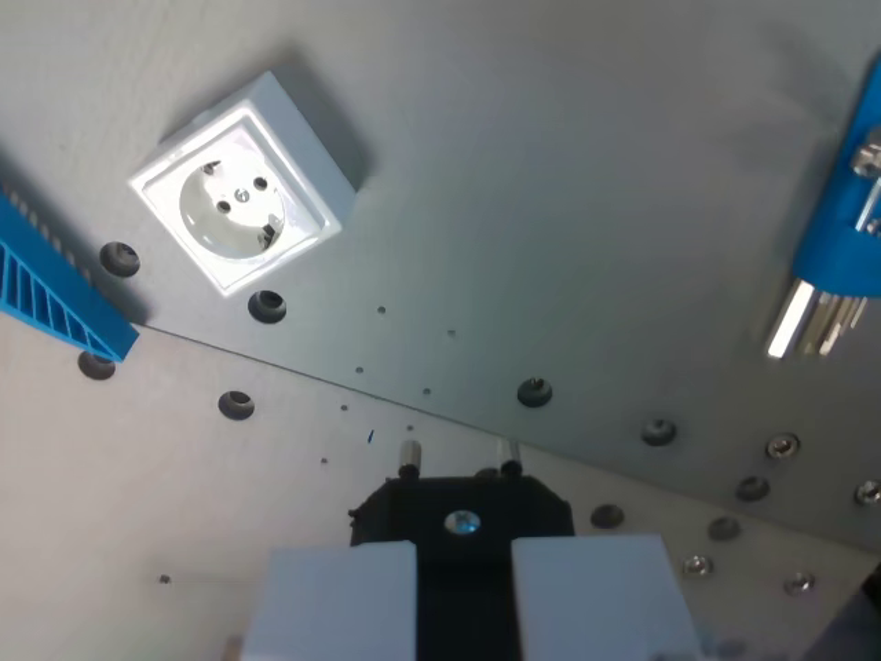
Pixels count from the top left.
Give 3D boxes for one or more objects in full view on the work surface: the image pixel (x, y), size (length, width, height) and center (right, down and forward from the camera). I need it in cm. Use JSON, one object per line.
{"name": "white power socket", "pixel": [248, 186], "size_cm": [6.2, 6.1, 5.4], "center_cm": [-7.9, -6.3, 34.9]}

